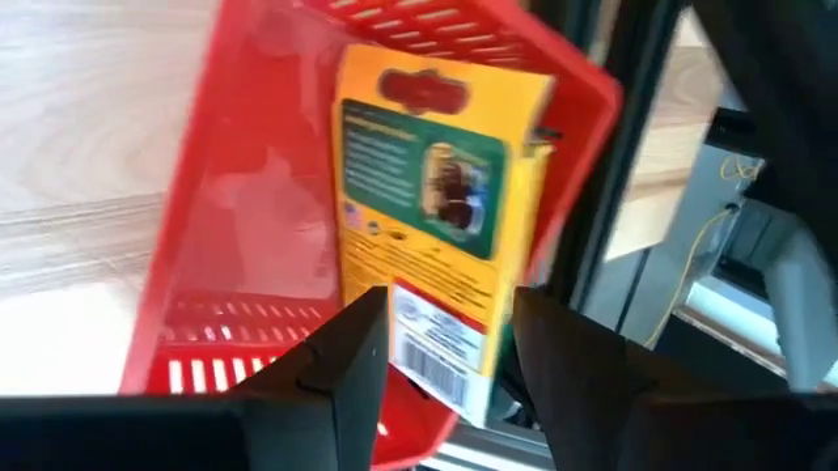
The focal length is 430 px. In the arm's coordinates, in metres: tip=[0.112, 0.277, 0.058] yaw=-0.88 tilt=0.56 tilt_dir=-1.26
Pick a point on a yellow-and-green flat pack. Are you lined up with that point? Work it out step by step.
Yellow-and-green flat pack: pixel (439, 224)
Going straight down, the gripper lands at: (374, 221)
Offset right in the image ~ 0.011 m
Offset up in the image ~ 0.008 m
Image right, in the arm's axes = (cos(yaw), sin(yaw)) = (cos(-0.88), sin(-0.88)) = (0.637, -0.771)
Image up, in the arm's axes = (-sin(yaw), cos(yaw)) = (0.771, 0.637)
Move = offset right * image right + offset up * image up = 0.011 * (0.637, -0.771) + 0.008 * (0.771, 0.637) = (0.013, -0.003) m
Goal = tip + move = (0.112, 0.277) + (0.013, -0.003) = (0.125, 0.274) m
Distance to move = sqrt(0.013**2 + (-0.003)**2) = 0.013 m
Lined up (within 0.02 m)? 0.013 < 0.02, so yes
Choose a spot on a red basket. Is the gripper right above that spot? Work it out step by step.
Red basket: pixel (249, 196)
Going straight down, the gripper lands at: (374, 221)
Offset right in the image ~ -0.036 m
Offset up in the image ~ 0.008 m
Image right, in the arm's axes = (cos(yaw), sin(yaw)) = (cos(-0.88), sin(-0.88)) = (0.637, -0.771)
Image up, in the arm's axes = (-sin(yaw), cos(yaw)) = (0.771, 0.637)
Move = offset right * image right + offset up * image up = -0.036 * (0.637, -0.771) + 0.008 * (0.771, 0.637) = (-0.017, 0.033) m
Goal = tip + move = (0.112, 0.277) + (-0.017, 0.033) = (0.095, 0.310) m
Distance to move = sqrt((-0.017)**2 + 0.033**2) = 0.037 m
Lined up (within 0.02 m)? 0.037 >= 0.02, so no
